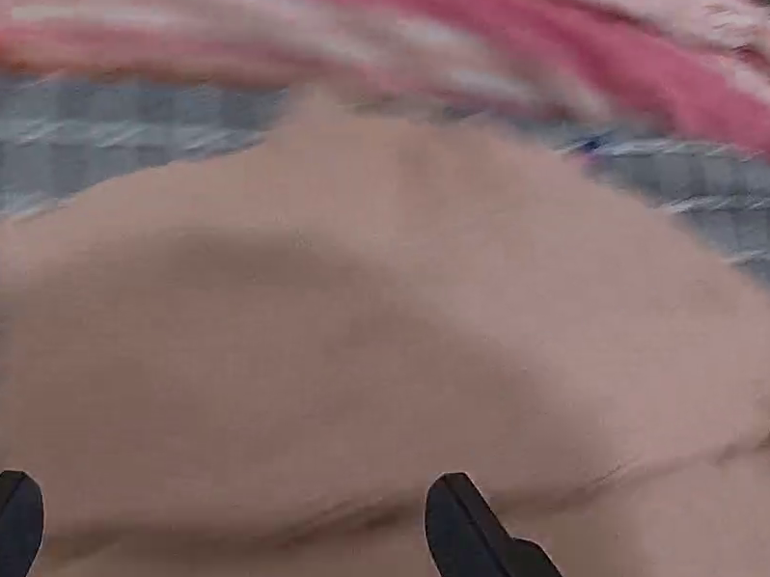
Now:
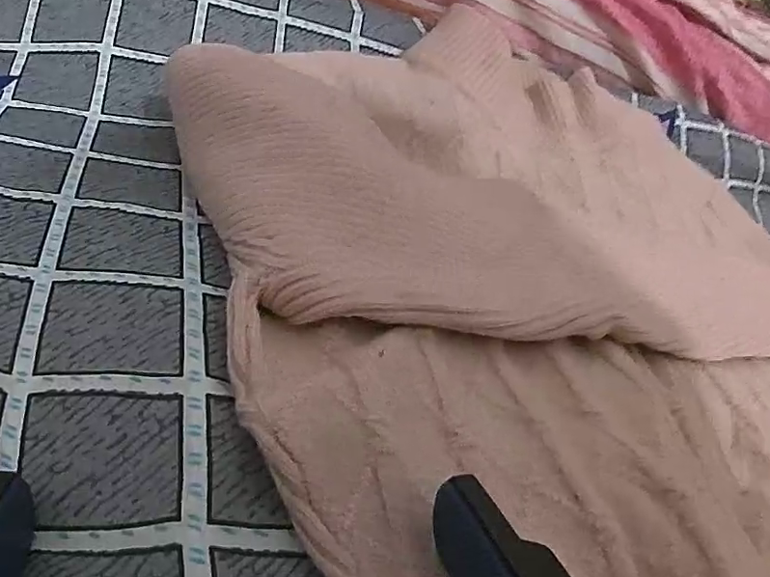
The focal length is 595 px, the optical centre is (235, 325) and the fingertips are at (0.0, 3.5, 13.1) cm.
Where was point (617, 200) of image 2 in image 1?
[516, 271]
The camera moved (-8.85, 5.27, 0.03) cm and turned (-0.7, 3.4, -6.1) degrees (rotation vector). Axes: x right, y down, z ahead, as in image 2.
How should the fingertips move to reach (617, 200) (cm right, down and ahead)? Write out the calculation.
Match in image 1: (516, 271)
Lens distortion: too large to triangulate
Depth by eye ≈ 25.6 cm
Right of the camera ≈ 19.7 cm
Down from the camera ≈ -6.5 cm
From the fingertips = (right, down, depth) - fingertips = (19.7, -6.5, 25.6) - (0.0, 3.5, 13.1) = (19.7, -10.0, 12.5) cm
Between the fingers? no
